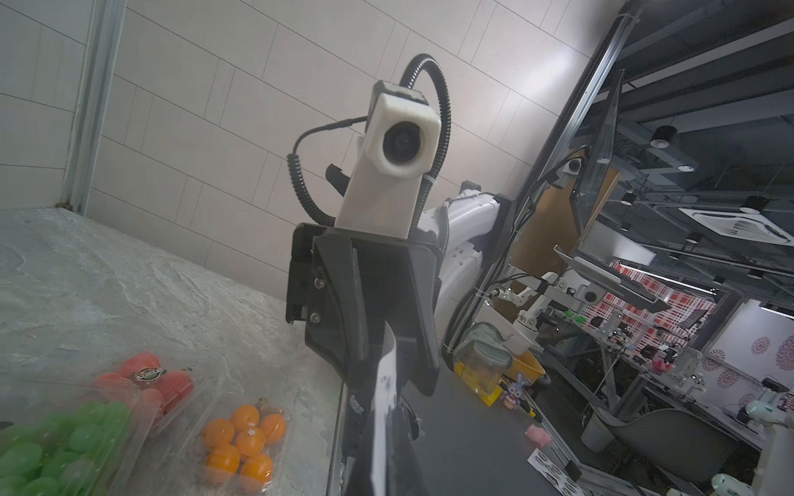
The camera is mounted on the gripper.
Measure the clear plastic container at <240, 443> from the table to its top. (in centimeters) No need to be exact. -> 3 centimeters
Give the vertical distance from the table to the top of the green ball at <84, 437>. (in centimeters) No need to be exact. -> 8 centimeters
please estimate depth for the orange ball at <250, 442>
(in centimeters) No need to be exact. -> 31 centimeters
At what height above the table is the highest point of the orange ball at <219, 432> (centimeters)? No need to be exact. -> 3 centimeters
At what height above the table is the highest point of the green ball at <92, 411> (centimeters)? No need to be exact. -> 8 centimeters
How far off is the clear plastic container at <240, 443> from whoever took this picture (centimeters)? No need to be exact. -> 30 centimeters
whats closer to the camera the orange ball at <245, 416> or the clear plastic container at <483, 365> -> the orange ball
